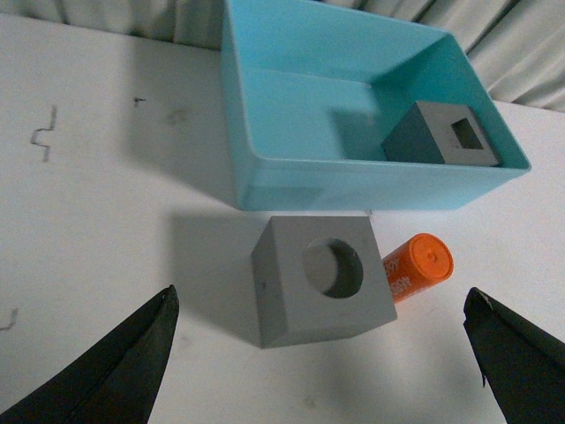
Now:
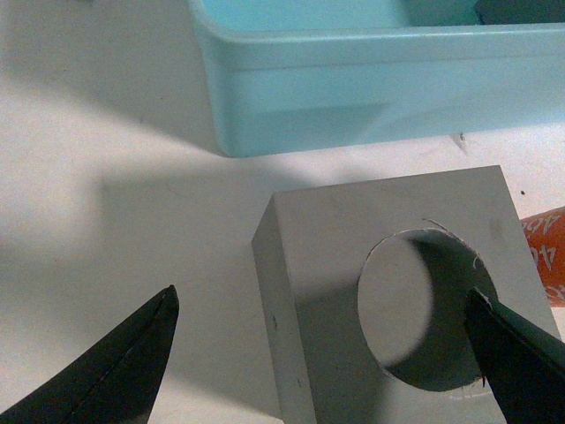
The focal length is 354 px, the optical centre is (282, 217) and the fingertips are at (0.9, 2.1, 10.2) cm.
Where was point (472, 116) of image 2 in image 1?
[370, 200]
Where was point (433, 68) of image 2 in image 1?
[347, 175]
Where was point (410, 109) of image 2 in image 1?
[336, 192]
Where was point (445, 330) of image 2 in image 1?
[342, 282]
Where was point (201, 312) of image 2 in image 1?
[220, 288]
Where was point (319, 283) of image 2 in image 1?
[289, 252]
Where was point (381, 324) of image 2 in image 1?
[314, 278]
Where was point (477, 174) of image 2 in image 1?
[358, 219]
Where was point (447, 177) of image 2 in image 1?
[344, 219]
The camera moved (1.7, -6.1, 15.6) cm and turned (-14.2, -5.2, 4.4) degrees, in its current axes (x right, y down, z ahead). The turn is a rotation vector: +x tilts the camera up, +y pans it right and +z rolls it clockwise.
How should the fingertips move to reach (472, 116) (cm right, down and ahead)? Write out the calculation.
Same point in image 1: (370, 200)
Lens distortion: small
Corrected for the turn = (370, 200) rotated by (14.2, 5.2, -4.4) degrees = (405, 99)
Shift in x = 405 - 472 = -67 px
Pixels from centre = 405 - 282 = 123 px
Depth = (focal length * move right - pixels from centre * move ahead) / shift = (354 * 1.7 - 123 * 15.6) / (-67) = (601.8 - 1918.8) / (-67) = -1317 / (-67) = 19.7 cm
Right of the camera = (x - centre x) * depth / focal length = (472 - 282) * 19.7 / 354 = 10.6 cm
Down from the camera = (y - centre y) * depth / focal length = (116 - 217) * 19.7 / 354 = -5.6 cm
Offset = (right, down, depth) - fingertips = (10.6, -5.6, 19.7) - (0.9, 2.1, 10.2) = (9.7, -7.7, 9.5) cm
If I closed now, would that point be between the fingertips? no
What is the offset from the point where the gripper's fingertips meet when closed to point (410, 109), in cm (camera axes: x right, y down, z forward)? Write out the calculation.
Same point in image 1: (336, 192)
Lens distortion: small
Corrected for the turn = (336, 192) rotated by (14.2, 5.2, -4.4) degrees = (368, 93)
Shift in x = 368 - 410 = -42 px
Pixels from centre = 368 - 282 = 86 px
Depth = (focal length * move right - pixels from centre * move ahead) / shift = (354 * 1.7 - 86 * 15.6) / (-42) = (601.8 - 1341.6) / (-42) = -739.8 / (-42) = 17.6 cm
Right of the camera = (x - centre x) * depth / focal length = (410 - 282) * 17.6 / 354 = 6.4 cm
Down from the camera = (y - centre y) * depth / focal length = (109 - 217) * 17.6 / 354 = -5.4 cm
Offset = (right, down, depth) - fingertips = (6.4, -5.4, 17.6) - (0.9, 2.1, 10.2) = (5.5, -7.5, 7.4) cm
If I closed now, would that point be between the fingertips? no
